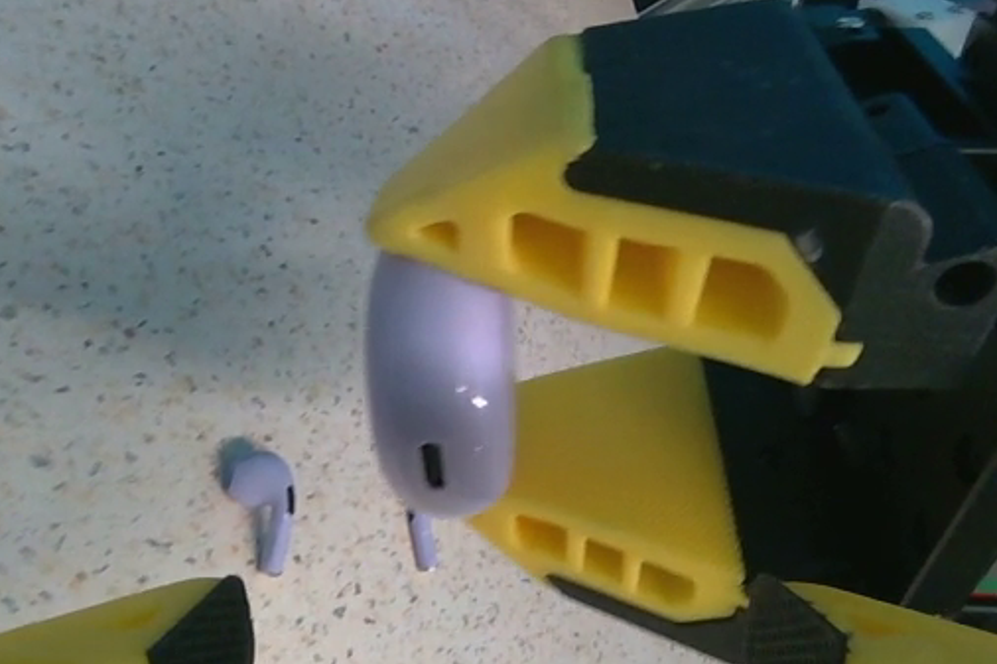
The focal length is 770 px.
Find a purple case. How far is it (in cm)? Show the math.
Position in the image: (440, 377)
Opposite edges: (369, 386), (513, 386)
Span in pixels = 513 − 369 = 144 px
True span ≈ 2.0 cm
Depth = focal length × true span / span in pixels = 770 × 2.0 / 144 = 10.7 cm
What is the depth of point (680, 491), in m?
0.136
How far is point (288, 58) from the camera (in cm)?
28.6
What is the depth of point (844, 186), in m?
0.074
